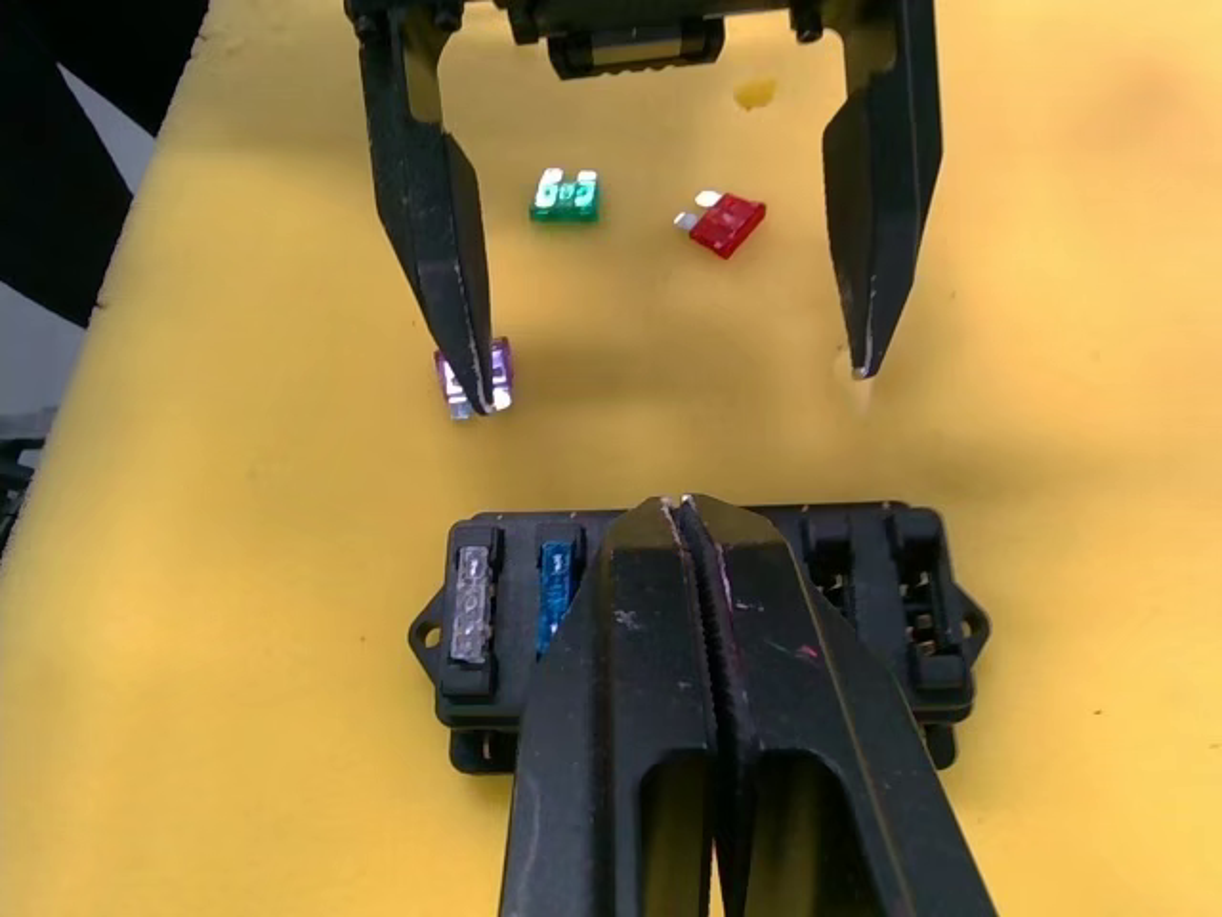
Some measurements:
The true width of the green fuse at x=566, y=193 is 18 mm.
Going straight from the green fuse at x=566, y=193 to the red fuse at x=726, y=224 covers 44 mm.
